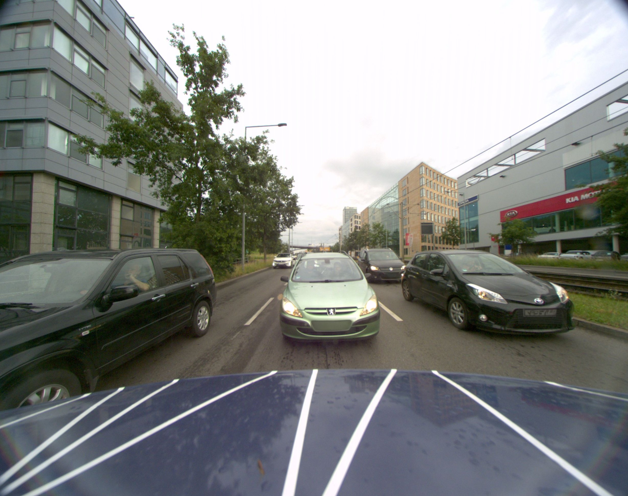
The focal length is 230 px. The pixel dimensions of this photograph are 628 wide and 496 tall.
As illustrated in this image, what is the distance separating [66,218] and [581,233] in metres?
53.9

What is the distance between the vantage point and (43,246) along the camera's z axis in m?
15.4

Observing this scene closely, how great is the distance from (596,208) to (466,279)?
71.5ft

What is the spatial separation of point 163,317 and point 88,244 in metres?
21.7

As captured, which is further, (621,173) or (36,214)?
(621,173)

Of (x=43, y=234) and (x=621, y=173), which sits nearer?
(x=43, y=234)

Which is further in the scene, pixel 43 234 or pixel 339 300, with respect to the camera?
pixel 43 234

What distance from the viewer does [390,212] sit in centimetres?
2931

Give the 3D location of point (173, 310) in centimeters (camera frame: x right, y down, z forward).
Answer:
(-211, 94, 350)

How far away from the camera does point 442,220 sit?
7612 centimetres

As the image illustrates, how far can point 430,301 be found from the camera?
5.21 metres

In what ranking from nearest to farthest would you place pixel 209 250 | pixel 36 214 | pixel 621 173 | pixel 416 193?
pixel 209 250, pixel 36 214, pixel 621 173, pixel 416 193

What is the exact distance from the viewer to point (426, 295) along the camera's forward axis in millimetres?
5390

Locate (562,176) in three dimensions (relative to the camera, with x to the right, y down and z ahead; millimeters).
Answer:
(34609, -9847, 32122)

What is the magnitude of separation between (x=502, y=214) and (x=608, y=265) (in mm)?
25571

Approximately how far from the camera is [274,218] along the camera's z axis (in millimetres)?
27462

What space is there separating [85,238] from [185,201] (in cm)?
1403

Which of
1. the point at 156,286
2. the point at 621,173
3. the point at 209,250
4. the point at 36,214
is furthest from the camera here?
the point at 621,173

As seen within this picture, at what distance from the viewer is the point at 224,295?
9.43 meters

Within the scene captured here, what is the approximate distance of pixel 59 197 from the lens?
54.1ft

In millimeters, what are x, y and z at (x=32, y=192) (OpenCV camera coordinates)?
(-22190, -4351, 18672)

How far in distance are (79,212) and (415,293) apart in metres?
23.9

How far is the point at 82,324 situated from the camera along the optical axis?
2.24 metres
